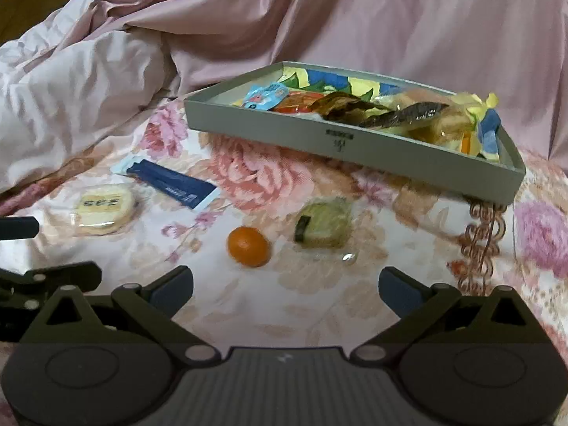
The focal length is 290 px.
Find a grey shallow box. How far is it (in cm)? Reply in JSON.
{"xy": [361, 146], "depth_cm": 23.1}
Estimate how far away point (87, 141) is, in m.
0.361
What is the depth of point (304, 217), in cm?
26.0
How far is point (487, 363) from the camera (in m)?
0.043
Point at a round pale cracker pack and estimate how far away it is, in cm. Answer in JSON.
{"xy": [104, 211], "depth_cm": 26.4}
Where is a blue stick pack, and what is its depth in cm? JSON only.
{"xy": [173, 181], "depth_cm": 33.0}
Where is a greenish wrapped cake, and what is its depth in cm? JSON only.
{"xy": [324, 224], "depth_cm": 24.8}
